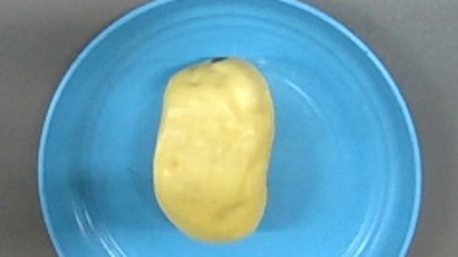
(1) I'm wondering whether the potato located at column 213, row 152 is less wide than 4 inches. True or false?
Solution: True.
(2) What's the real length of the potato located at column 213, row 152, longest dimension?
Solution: Around 8.8 centimeters.
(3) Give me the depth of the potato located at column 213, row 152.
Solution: Around 34.7 centimeters.
